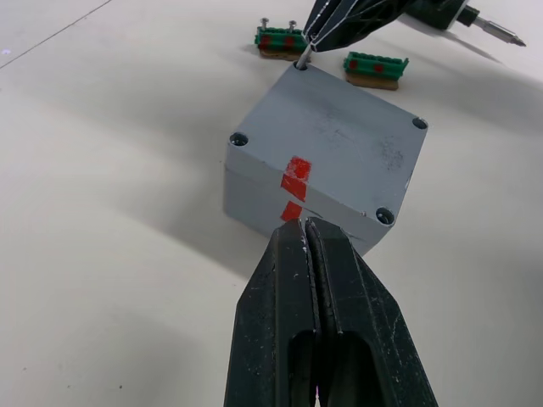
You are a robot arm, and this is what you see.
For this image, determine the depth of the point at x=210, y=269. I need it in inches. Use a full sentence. The camera sees the point at x=210, y=269 at a depth of 6.6 in.
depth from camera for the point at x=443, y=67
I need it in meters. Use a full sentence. Along the camera's viewing axis, the point at x=443, y=67 is 0.294 m out.
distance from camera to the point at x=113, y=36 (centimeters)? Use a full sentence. The distance from the camera to the point at x=113, y=36 is 24.5 cm.
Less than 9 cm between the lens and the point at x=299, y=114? No.
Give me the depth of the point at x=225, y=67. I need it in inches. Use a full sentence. Looking through the camera, the point at x=225, y=67 is about 9.7 in away.
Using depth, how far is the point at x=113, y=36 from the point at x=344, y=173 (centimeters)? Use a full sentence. The 3D distance between the point at x=113, y=36 and the point at x=344, y=173 comes to 21.1 cm.
